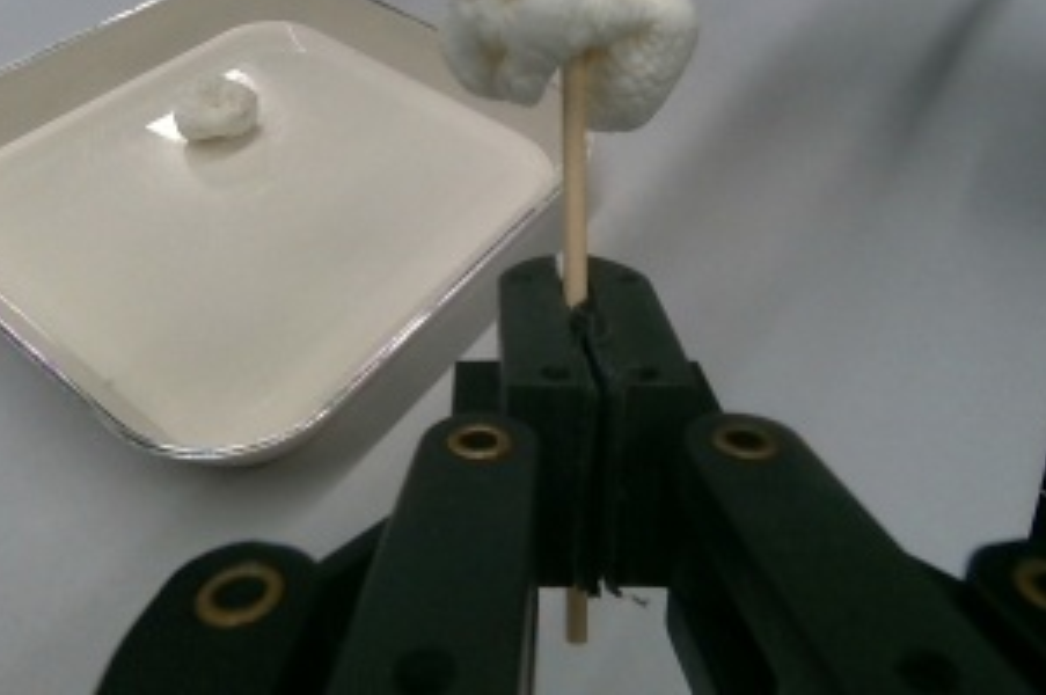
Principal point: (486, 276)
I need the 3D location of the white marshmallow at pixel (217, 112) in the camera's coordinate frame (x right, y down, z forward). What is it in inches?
(-3.0, -1.8, 8.4)
